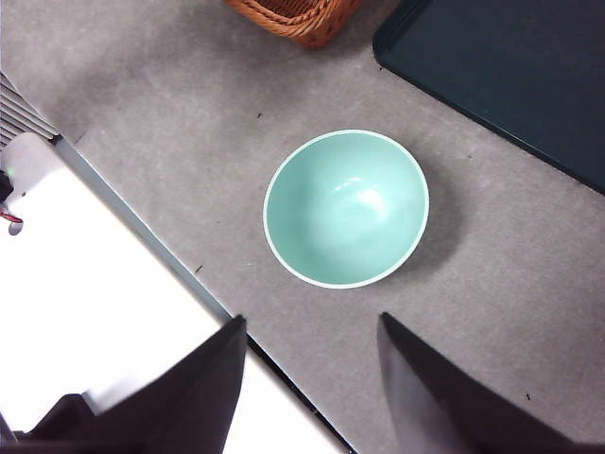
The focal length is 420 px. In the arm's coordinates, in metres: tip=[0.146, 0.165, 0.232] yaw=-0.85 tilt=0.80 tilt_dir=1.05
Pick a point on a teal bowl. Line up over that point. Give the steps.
Teal bowl: at (345, 210)
Where the gripper would land: (400, 370)
Gap right in the picture ≈ -0.035 m
Gap up in the picture ≈ 0.125 m
Picture right, in the arm's axes = (cos(yaw), sin(yaw)) = (cos(-0.85), sin(-0.85)) = (0.660, -0.751)
Picture up, in the arm's axes = (-sin(yaw), cos(yaw)) = (0.751, 0.660)
Move = gap right × picture right + gap up × picture up = -0.035 × (0.660, -0.751) + 0.125 × (0.751, 0.660) = (0.071, 0.109) m
New position = tip + move = (0.146, 0.165) + (0.071, 0.109) = (0.217, 0.274) m
Length of the move = √(0.071² + 0.109²) = 0.130 m
Lined up before moving (within 0.02 m)? 0.130 ≥ 0.02, so no
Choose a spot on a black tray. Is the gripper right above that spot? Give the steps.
Black tray: at (517, 65)
Where the gripper would land: (400, 370)
Gap right in the picture ≈ 0.114 m
Gap up in the picture ≈ 0.237 m
Picture right, in the arm's axes = (cos(yaw), sin(yaw)) = (cos(-0.85), sin(-0.85)) = (0.660, -0.751)
Picture up, in the arm's axes = (-sin(yaw), cos(yaw)) = (0.751, 0.660)
Move = gap right × picture right + gap up × picture up = 0.114 × (0.660, -0.751) + 0.237 × (0.751, 0.660) = (0.253, 0.071) m
New position = tip + move = (0.146, 0.165) + (0.253, 0.071) = (0.399, 0.236) m
Length of the move = √(0.253² + 0.071²) = 0.263 m
Lined up (within 0.02 m)? 0.263 ≥ 0.02, so no
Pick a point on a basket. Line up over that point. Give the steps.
Basket: at (309, 23)
Where the gripper would land: (400, 370)
Gap right in the picture ≈ -0.047 m
Gap up in the picture ≈ 0.270 m
Picture right, in the arm's axes = (cos(yaw), sin(yaw)) = (cos(-0.85), sin(-0.85)) = (0.660, -0.751)
Picture up, in the arm's axes = (-sin(yaw), cos(yaw)) = (0.751, 0.660)
Move = gap right × picture right + gap up × picture up = -0.047 × (0.660, -0.751) + 0.270 × (0.751, 0.660) = (0.172, 0.213) m
New position = tip + move = (0.146, 0.165) + (0.172, 0.213) = (0.318, 0.378) m
Length of the move = √(0.172² + 0.213²) = 0.274 m
Lined up before moving (within 0.02 m)? 0.274 ≥ 0.02, so no
